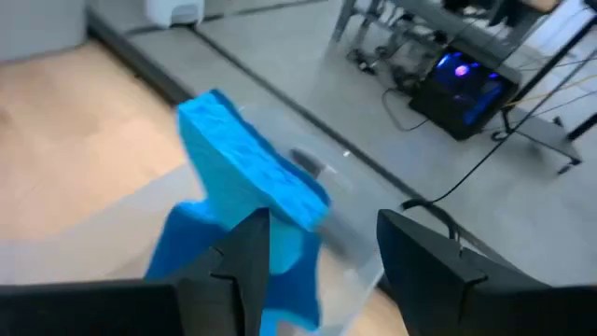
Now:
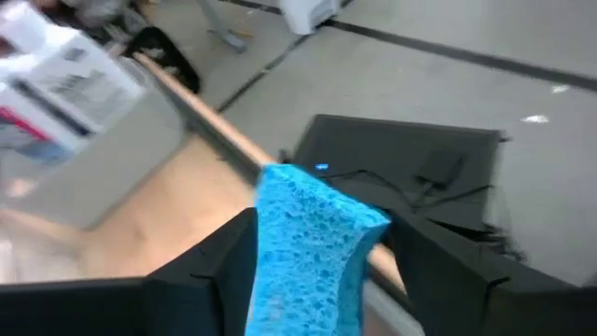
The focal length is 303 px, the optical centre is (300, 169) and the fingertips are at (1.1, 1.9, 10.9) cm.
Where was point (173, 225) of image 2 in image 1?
[67, 119]
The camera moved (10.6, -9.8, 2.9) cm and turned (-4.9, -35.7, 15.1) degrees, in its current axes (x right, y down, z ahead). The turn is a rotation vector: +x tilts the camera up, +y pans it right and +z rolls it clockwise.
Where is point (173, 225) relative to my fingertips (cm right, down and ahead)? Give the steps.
In image 1: (67, 119)
Lens distortion: small
Without the rotation = (67, 119) rotated by (4.9, 35.7, -15.1) degrees = (281, 133)
Parallax in x = 281 - 173 = 108 px
Pixels from centre = 281 - 300 = -19 px
Depth = (focal length * move right - pixels from centre * move ahead) / parallax = (303 * 10.6 - (-19) * 2.9) / 108 = (3211.8 - (-55.1)) / 108 = 3266.9 / 108 = 30.2 cm
Right of the camera = (x - centre x) * depth / focal length = (173 - 300) * 30.2 / 303 = -12.7 cm
Down from the camera = (y - centre y) * depth / focal length = (225 - 169) * 30.2 / 303 = 5.6 cm
From the fingertips = (right, down, depth) - fingertips = (-12.7, 5.6, 30.2) - (1.1, 1.9, 10.9) = (-13.8, 3.7, 19.3) cm
Would closing now pinch that exact spot? no
